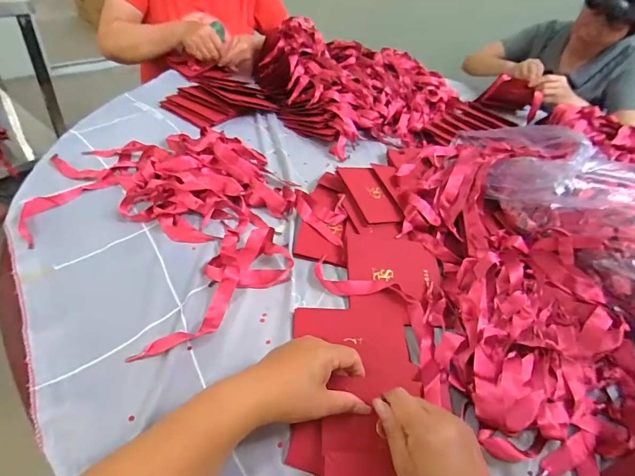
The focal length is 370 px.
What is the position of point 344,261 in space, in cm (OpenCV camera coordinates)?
(4.0, 3.4, 54.0)

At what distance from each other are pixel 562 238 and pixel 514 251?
0.068 meters

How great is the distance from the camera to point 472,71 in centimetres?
136.9

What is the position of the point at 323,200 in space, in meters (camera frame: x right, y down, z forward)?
(0.009, -0.063, 0.622)

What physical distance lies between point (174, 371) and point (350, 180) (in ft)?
1.380

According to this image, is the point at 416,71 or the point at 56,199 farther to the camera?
the point at 416,71

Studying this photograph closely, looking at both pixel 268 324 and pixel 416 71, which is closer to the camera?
pixel 268 324

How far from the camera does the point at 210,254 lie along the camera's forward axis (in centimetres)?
52.3

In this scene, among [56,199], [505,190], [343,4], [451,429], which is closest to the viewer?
[451,429]

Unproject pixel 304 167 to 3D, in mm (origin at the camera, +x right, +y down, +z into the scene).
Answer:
(-27, -139, 735)

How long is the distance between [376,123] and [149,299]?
24.31 inches

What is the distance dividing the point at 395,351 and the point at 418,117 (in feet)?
2.117

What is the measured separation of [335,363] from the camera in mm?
356

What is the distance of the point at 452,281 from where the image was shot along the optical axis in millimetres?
535

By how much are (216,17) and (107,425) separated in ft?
3.506

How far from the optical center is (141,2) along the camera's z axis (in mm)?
985

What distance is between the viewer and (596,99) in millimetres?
1173

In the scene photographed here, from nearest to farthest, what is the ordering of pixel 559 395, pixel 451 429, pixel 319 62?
pixel 451 429
pixel 559 395
pixel 319 62

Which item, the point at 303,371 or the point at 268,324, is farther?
the point at 268,324

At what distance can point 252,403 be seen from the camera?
0.314 meters

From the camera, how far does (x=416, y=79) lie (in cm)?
103.7

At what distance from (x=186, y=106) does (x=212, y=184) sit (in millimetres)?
334

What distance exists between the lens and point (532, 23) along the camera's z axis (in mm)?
1225
